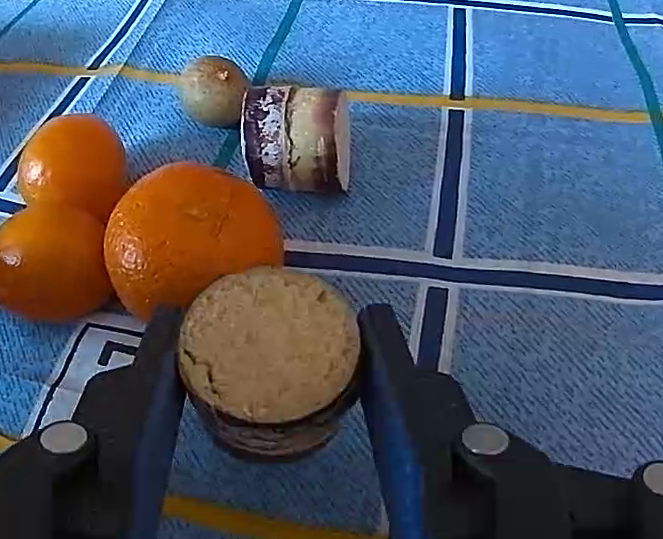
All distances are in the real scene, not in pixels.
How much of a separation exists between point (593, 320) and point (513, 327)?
2.3cm

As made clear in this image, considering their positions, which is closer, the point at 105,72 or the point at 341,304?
the point at 341,304

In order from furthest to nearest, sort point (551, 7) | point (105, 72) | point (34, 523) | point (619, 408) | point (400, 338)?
point (551, 7) → point (105, 72) → point (619, 408) → point (400, 338) → point (34, 523)

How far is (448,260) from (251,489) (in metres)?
0.083

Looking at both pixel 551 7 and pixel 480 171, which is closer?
pixel 480 171

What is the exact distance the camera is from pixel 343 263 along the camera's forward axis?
0.175 metres

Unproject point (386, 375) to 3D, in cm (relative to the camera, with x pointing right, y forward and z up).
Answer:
(0.9, 10.0, -1.8)

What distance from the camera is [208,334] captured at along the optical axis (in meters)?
0.108

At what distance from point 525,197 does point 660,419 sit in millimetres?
82

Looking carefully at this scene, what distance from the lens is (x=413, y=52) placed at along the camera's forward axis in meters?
0.239

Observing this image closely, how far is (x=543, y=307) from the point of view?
6.33 inches

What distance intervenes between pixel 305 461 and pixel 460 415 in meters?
0.059

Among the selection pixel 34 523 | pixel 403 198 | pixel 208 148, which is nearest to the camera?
pixel 34 523

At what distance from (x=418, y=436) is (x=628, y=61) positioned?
211 millimetres

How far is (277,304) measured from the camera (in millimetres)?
112

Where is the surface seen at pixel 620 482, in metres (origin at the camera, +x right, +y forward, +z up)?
(0.042, 0.079, -0.032)

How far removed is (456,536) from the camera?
0.072 m

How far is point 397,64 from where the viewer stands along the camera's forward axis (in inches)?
9.25

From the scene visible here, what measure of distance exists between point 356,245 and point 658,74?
15.4 centimetres

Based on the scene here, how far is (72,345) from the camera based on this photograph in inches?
6.29

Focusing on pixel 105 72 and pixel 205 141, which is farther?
pixel 105 72

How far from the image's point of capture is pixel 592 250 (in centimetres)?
17.1

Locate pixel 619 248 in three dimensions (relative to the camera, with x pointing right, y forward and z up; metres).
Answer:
(0.086, 0.170, 0.003)
